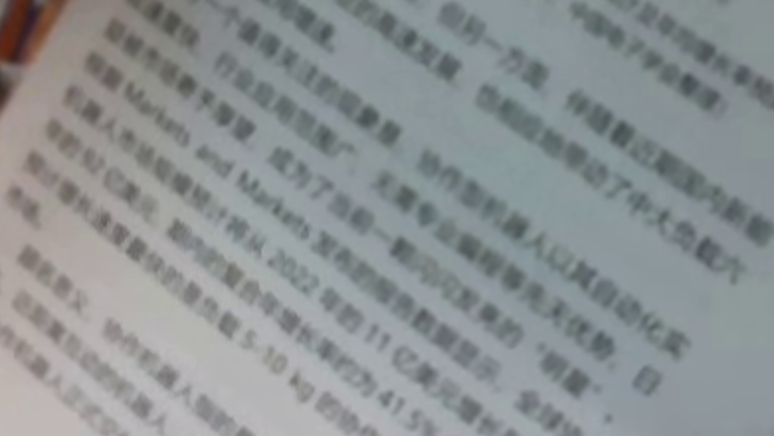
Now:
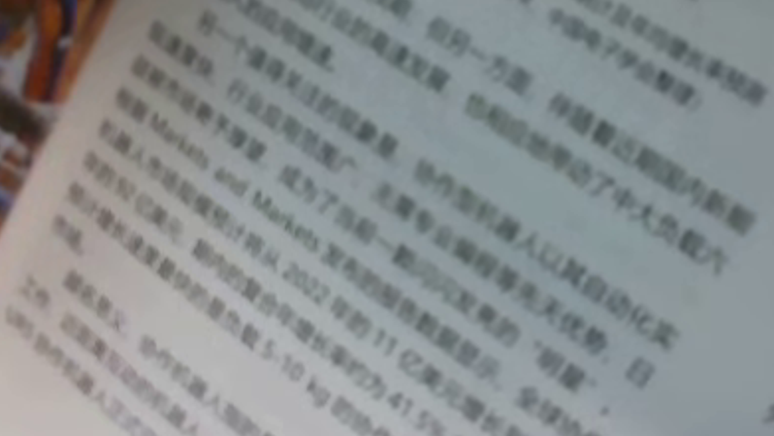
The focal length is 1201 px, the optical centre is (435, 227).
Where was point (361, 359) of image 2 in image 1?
[350, 354]
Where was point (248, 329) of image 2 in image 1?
[227, 318]
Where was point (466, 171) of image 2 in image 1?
[474, 165]
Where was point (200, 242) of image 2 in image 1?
[177, 223]
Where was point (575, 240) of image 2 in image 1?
[586, 242]
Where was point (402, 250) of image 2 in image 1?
[401, 243]
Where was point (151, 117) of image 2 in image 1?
[126, 86]
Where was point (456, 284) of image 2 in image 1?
[457, 281]
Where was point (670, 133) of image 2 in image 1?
[692, 138]
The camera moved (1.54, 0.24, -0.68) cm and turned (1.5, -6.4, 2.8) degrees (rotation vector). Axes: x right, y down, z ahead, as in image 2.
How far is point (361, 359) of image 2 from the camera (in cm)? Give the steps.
Match in image 1: (350, 354)
Lens distortion: small
Corrected for the turn = (350, 354) rotated by (-1.5, 6.4, -2.8) degrees = (491, 386)
Disparity in x = 491 - 361 = 130 px
Pixels from centre = 491 - 435 = 56 px
Depth = (focal length * move right - pixels from centre * move ahead) / disparity = (1201 * 1.54 - 56 * (-0.68)) / 130 = (1849.54 - (-38.08)) / 130 = 1887.62 / 130 = 14.5 cm
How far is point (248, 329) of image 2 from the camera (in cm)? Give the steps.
Match in image 1: (227, 318)
Lens distortion: small
Corrected for the turn = (227, 318) rotated by (-1.5, 6.4, -2.8) degrees = (368, 355)
Disparity in x = 368 - 248 = 120 px
Pixels from centre = 368 - 435 = -67 px
Depth = (focal length * move right - pixels from centre * move ahead) / disparity = (1201 * 1.54 - (-67) * (-0.68)) / 120 = (1849.54 - 45.56) / 120 = 1803.98 / 120 = 15.0 cm
